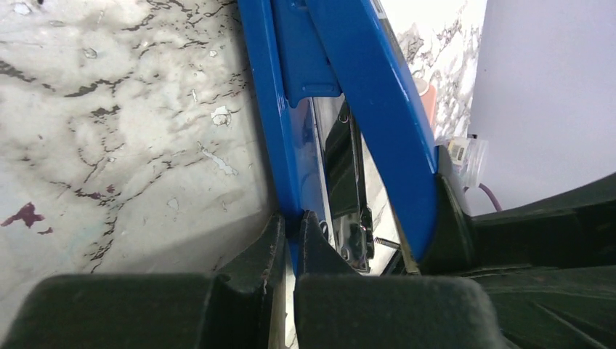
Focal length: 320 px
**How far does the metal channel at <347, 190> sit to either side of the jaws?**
right: 1.0 inches

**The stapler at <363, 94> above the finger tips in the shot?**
yes

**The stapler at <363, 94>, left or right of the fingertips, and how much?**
right: 1.0 inches

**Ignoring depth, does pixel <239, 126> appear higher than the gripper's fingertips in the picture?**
yes

